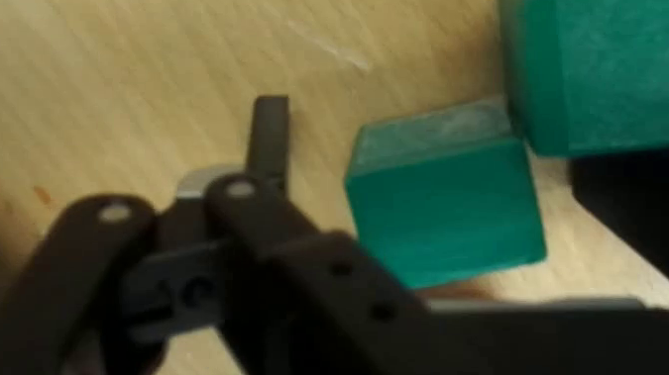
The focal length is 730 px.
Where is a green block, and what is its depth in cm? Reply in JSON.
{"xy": [445, 206], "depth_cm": 12.9}
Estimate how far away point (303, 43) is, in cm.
16.0
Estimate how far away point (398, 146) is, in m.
0.14
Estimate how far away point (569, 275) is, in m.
0.17
